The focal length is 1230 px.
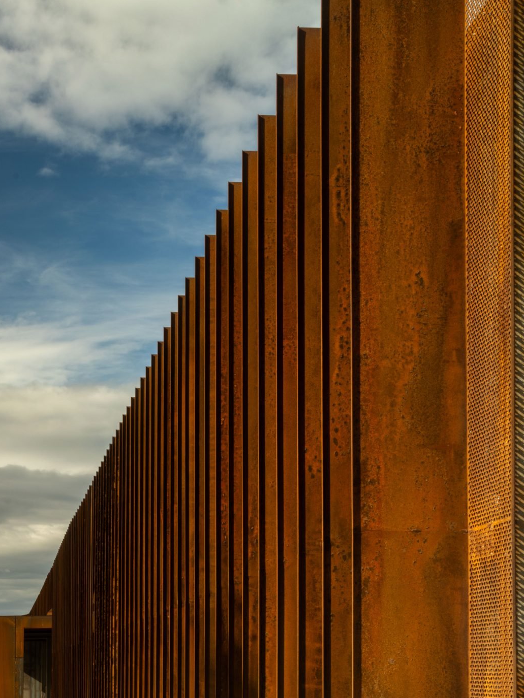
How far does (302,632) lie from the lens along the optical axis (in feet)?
20.5

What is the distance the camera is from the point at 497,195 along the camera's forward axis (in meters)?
5.78

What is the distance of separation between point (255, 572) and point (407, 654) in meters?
1.48

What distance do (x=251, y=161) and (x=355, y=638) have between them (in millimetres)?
3367

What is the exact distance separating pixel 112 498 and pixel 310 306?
8.87 m

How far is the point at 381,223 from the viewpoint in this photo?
618cm

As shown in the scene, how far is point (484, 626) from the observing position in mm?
5670

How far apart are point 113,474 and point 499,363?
1002 cm

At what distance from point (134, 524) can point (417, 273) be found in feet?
23.5

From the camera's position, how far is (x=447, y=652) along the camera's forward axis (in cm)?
586

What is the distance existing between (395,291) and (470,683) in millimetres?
1938

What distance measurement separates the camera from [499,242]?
574 centimetres

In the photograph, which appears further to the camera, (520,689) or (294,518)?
(294,518)

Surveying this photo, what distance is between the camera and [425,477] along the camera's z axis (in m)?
6.00

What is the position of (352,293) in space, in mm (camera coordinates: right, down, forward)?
(452, -277, 6142)

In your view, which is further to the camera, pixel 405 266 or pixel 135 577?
pixel 135 577

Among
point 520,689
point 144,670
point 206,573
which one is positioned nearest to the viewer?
point 520,689

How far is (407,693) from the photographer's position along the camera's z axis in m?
5.85

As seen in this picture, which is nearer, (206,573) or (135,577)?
(206,573)

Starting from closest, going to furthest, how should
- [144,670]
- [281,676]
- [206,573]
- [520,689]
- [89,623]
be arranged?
[520,689] → [281,676] → [206,573] → [144,670] → [89,623]

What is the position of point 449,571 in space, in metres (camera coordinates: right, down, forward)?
(0.91, 1.08, 5.94)

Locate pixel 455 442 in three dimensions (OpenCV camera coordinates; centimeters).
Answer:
(95, 46, 602)

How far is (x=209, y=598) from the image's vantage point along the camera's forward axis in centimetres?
825
